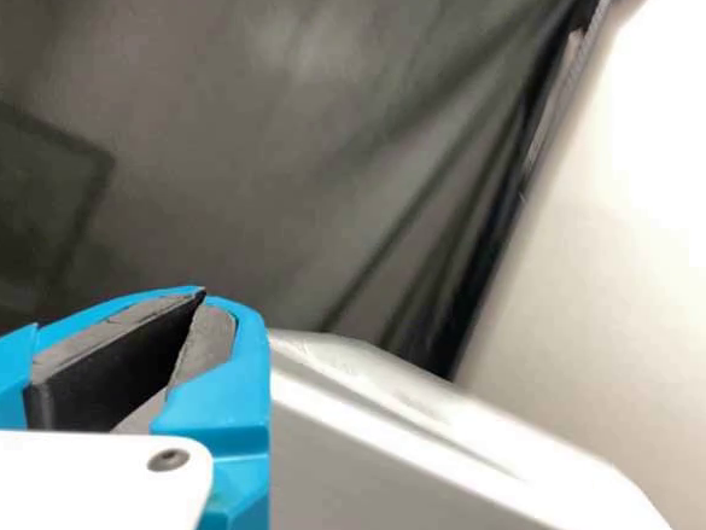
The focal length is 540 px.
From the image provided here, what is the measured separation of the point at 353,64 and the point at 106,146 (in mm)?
377

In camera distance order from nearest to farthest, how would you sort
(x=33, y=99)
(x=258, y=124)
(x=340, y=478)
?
(x=340, y=478)
(x=33, y=99)
(x=258, y=124)

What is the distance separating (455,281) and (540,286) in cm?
19.1

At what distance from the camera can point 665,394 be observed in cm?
78.2

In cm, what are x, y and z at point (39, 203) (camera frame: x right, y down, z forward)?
(-36.0, -7.1, 63.4)

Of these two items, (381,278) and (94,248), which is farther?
(381,278)

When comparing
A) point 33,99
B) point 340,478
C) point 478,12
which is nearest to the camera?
point 340,478

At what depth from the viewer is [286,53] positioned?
0.76 m

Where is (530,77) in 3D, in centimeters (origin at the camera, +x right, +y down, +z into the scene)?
(35.3, -37.2, 108.3)

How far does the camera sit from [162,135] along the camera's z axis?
0.69 m

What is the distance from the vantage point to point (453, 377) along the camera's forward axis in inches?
42.02

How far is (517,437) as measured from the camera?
504 mm

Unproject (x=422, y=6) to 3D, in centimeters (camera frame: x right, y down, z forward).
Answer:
(11.2, -41.4, 87.7)

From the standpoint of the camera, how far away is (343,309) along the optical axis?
0.95 m

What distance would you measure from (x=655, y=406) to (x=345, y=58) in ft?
2.24

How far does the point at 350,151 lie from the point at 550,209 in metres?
0.40

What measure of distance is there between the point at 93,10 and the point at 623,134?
82.9 centimetres

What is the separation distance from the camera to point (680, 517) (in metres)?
0.73

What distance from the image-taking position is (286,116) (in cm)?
78.6

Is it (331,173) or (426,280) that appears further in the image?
(426,280)

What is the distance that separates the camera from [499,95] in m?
1.04

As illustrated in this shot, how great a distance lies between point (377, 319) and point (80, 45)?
2.075ft

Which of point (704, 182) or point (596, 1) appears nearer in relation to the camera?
point (704, 182)
